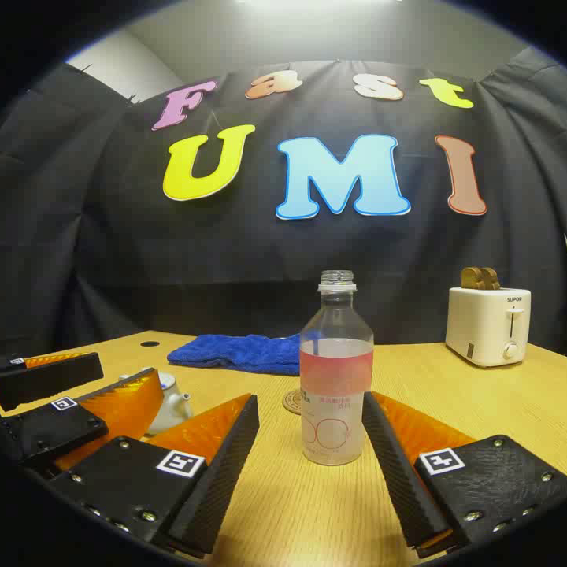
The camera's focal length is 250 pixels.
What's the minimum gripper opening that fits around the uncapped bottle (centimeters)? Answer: Somewhere near 5.2cm.
